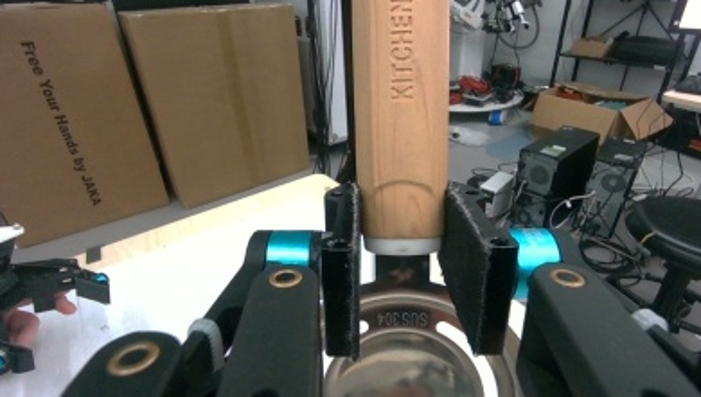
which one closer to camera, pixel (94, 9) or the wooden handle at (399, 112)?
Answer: The wooden handle at (399, 112).
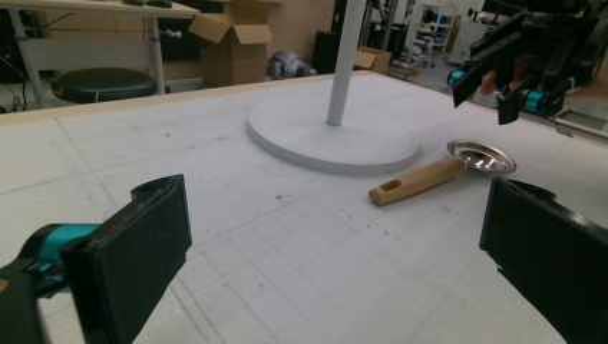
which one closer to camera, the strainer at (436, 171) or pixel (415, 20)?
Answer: The strainer at (436, 171).
